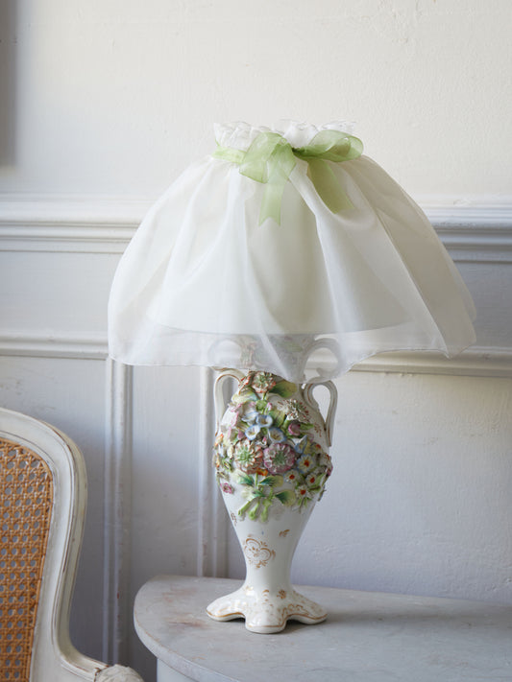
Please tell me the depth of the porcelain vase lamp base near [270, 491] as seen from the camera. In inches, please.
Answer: About 50 in.
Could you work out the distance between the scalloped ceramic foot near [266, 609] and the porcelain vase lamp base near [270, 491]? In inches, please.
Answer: About 5 in.
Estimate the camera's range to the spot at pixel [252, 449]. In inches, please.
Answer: About 50 in.
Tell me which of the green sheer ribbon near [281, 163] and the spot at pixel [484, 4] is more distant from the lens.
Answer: The spot at pixel [484, 4].
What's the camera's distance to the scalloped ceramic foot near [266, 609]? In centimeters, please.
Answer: About 130 cm.
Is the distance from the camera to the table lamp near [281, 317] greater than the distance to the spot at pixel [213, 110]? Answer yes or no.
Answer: No.
